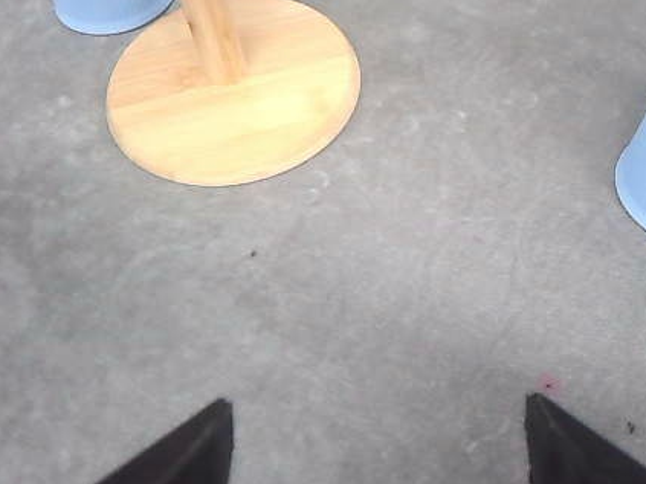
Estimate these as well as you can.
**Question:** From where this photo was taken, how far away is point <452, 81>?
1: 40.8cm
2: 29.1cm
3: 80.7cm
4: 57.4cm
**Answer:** 1

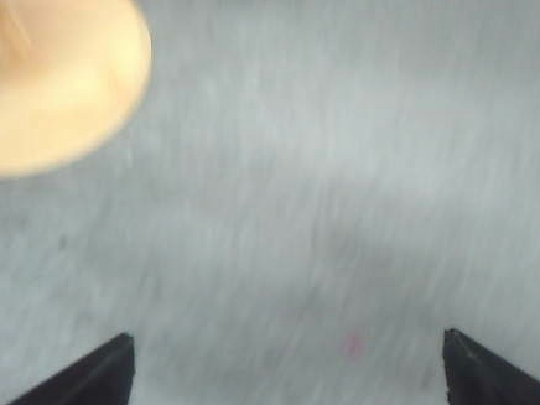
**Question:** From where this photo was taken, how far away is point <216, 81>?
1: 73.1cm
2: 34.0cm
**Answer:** 2

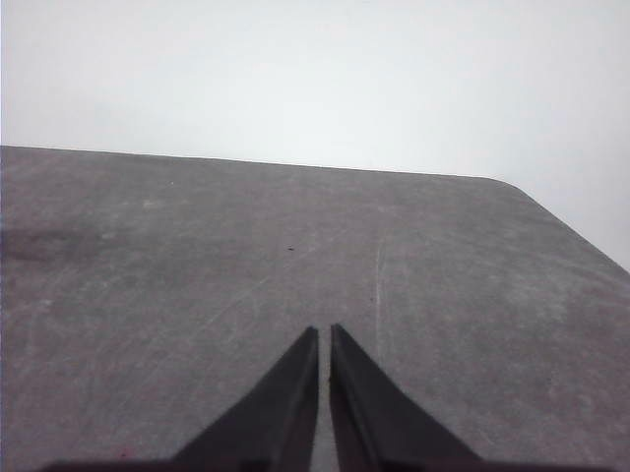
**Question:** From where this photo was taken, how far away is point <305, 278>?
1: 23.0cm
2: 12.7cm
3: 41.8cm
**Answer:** 3

